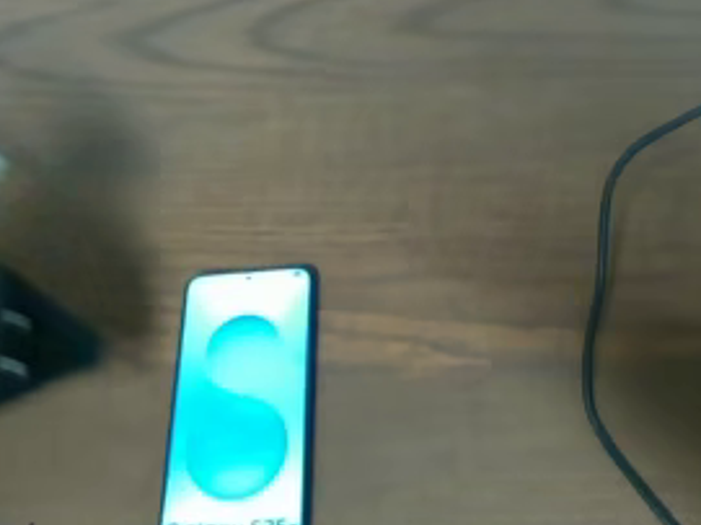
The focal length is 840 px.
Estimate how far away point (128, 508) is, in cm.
43.1
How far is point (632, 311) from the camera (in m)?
0.449
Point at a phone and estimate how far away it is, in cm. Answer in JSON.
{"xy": [244, 376], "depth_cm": 44.9}
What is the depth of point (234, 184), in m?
0.518
